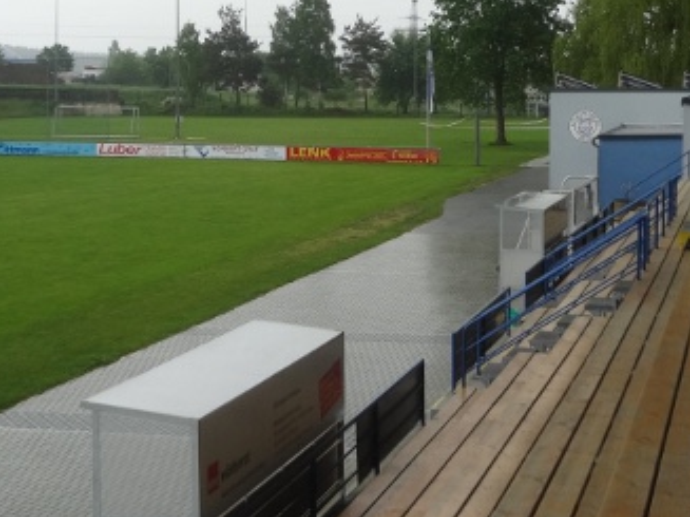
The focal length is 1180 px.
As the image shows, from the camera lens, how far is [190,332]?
56.5ft

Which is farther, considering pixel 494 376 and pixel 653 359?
pixel 494 376

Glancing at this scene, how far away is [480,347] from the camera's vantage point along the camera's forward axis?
13.0 m

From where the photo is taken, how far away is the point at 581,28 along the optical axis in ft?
157

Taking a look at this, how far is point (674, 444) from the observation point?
238 inches

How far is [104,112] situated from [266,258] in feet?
160

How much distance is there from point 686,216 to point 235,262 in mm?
11639

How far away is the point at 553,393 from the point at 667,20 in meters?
40.7

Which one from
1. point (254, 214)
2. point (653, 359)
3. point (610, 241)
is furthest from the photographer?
point (254, 214)

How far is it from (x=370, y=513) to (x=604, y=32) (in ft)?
137

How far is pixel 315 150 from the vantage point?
184ft

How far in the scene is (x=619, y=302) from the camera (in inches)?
404

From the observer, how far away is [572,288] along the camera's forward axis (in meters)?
12.6

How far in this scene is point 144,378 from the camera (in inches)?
315

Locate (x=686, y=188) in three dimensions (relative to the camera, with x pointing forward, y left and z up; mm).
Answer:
(18164, -5232, 1082)

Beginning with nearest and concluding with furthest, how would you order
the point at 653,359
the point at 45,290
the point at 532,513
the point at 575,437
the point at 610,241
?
the point at 532,513
the point at 575,437
the point at 653,359
the point at 610,241
the point at 45,290

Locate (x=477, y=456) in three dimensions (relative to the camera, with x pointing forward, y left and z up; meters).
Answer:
(6.54, -0.72, -1.07)

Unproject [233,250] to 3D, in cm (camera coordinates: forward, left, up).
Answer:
(2581, 245, 20)

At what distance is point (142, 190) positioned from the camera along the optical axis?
3969 cm

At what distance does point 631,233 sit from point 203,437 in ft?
28.1

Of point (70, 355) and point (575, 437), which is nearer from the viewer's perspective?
point (575, 437)

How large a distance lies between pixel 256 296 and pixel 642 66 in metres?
29.5

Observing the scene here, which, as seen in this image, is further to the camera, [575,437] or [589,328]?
[589,328]
